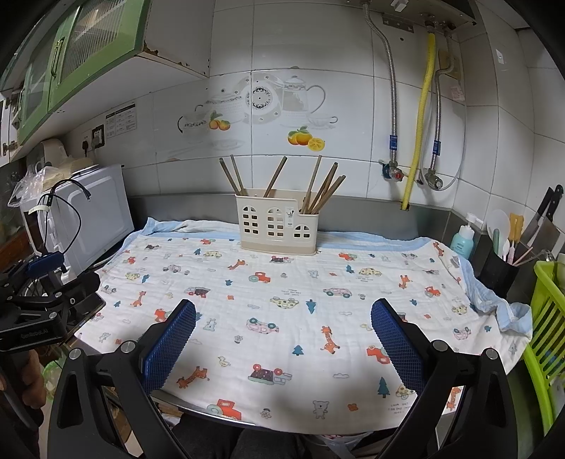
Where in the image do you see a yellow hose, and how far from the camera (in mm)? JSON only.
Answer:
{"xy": [420, 117], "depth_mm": 405}

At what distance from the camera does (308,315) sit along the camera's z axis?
14.10 inches

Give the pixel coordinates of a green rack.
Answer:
(547, 318)

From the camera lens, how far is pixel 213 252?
1.766 ft

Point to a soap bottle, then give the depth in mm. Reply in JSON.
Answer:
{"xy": [463, 242], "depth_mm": 424}

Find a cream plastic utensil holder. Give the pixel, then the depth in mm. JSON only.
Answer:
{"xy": [277, 224], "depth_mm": 502}

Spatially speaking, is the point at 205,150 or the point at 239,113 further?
the point at 205,150

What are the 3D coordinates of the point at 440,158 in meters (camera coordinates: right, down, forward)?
(0.478, -0.246, 0.491)

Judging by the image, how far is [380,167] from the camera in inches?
21.49

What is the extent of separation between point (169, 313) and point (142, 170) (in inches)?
21.10

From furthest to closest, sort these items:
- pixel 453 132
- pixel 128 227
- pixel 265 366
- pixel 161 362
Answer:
pixel 128 227, pixel 453 132, pixel 265 366, pixel 161 362

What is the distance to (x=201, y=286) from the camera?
420mm

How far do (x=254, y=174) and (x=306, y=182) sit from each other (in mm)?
150

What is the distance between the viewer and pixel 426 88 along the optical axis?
1.142ft

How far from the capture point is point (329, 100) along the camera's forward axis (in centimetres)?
47.7

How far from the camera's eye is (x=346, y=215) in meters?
0.599

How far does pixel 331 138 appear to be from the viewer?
1.729ft

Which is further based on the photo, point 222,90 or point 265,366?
point 222,90

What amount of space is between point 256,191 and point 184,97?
14.83 inches

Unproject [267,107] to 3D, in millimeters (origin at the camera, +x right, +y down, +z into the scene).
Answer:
(-39, -356, 502)

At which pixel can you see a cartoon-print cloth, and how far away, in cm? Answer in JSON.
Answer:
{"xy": [283, 304], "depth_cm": 38.5}

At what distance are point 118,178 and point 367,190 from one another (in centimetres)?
76.9
